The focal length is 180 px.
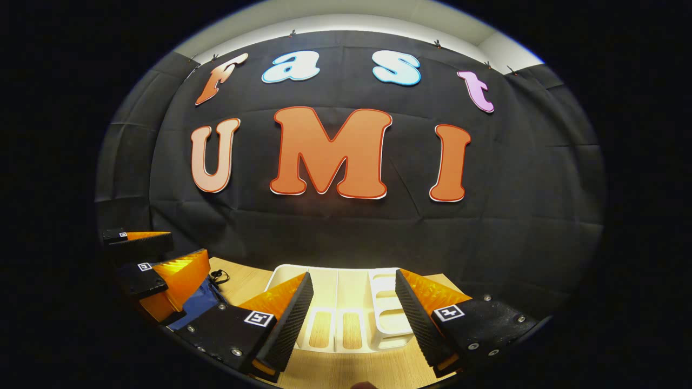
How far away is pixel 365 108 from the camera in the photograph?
45.6 centimetres

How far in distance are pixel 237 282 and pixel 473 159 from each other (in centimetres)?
103.1

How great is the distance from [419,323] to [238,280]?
2.313ft

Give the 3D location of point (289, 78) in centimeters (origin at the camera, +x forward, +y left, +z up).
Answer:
(44.3, 20.3, 48.5)

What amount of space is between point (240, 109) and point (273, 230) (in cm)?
51.3

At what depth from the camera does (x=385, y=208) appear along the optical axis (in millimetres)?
520

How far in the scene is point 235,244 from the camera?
583mm

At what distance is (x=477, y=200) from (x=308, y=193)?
60.9 cm

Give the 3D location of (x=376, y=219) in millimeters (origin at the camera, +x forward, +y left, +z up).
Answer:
(530, -92, -73)

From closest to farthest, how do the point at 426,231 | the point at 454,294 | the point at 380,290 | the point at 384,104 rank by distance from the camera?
the point at 454,294 → the point at 380,290 → the point at 384,104 → the point at 426,231

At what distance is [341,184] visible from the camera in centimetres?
49.4

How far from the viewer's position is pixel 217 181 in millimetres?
492

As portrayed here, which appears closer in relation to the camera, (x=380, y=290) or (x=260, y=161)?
(x=380, y=290)

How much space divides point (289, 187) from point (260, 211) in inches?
5.83

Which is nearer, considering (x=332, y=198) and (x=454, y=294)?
(x=454, y=294)

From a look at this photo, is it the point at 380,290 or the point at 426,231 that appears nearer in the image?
the point at 380,290

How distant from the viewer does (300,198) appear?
510 mm

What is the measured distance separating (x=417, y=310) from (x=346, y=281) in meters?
0.387

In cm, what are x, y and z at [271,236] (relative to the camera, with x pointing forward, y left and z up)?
(55.8, 26.9, -15.2)

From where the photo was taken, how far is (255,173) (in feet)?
1.612

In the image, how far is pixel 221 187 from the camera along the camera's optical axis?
497 mm

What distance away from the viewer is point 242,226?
1.806ft

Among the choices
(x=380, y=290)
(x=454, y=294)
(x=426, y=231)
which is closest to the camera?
(x=454, y=294)
